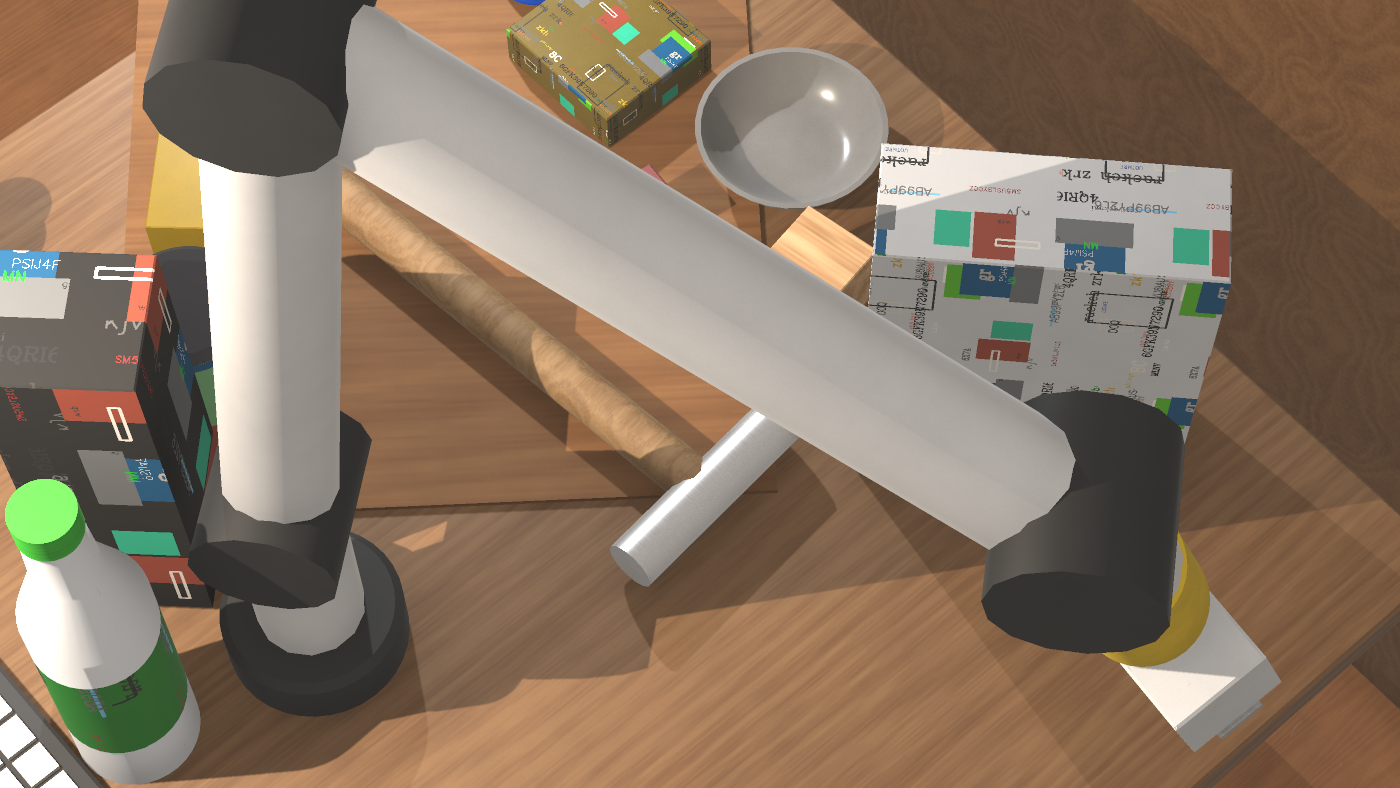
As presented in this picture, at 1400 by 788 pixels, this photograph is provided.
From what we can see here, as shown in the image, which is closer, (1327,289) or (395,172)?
(395,172)

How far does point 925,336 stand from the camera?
1.374 metres

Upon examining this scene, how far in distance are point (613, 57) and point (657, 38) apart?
26 mm

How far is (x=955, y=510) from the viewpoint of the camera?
105.9 cm

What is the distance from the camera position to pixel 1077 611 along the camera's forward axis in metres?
1.068

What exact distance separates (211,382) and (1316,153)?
2.360ft

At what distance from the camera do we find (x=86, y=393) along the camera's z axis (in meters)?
1.270

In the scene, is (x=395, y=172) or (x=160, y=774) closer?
(x=395, y=172)

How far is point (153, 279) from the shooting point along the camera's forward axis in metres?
1.295

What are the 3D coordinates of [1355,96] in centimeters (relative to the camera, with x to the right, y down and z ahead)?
(37.6, -17.1, 171.1)

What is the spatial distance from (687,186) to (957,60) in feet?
1.795

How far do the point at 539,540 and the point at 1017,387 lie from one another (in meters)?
0.252

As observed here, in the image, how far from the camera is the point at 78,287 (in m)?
1.291

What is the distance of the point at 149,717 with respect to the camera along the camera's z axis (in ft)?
4.472

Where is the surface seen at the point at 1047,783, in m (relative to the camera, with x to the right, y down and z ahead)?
(0.165, 0.185, 1.415)

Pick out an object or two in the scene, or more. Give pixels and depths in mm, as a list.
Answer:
- box [1057, 269]: 1312 mm
- hammer [579, 392]: 1488 mm

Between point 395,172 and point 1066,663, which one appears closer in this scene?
point 395,172

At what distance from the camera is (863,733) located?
1.428m
